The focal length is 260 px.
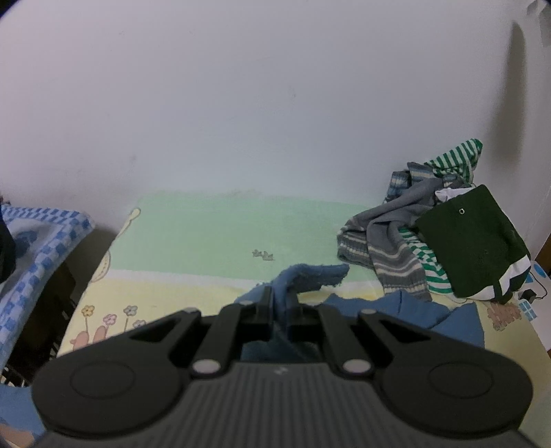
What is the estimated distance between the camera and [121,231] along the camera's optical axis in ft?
1.222

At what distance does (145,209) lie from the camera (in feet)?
1.412

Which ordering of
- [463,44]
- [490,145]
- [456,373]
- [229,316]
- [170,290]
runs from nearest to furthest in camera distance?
1. [456,373]
2. [229,316]
3. [170,290]
4. [463,44]
5. [490,145]

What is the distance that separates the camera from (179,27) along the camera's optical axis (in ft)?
1.030

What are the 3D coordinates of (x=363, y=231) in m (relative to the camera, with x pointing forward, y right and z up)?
(0.466, 0.150, -0.002)

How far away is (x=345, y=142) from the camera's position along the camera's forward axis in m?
0.479

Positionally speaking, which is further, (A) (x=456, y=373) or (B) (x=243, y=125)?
(B) (x=243, y=125)

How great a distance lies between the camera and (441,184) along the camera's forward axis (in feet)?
1.544

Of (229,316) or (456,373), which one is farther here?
(229,316)

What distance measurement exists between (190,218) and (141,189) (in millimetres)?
164

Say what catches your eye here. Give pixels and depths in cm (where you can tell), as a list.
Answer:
- blue-checked cloth (44, 234)
- dark green garment (472, 241): 37.1 cm

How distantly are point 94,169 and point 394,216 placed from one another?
635mm

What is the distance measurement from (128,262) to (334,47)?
19.14 inches

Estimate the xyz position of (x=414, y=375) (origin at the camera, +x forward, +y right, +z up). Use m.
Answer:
(0.051, 0.033, -0.036)

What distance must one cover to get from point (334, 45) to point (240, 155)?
274mm

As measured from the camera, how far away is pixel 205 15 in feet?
1.012

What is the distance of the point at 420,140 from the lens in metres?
0.480

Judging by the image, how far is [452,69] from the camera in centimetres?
38.2
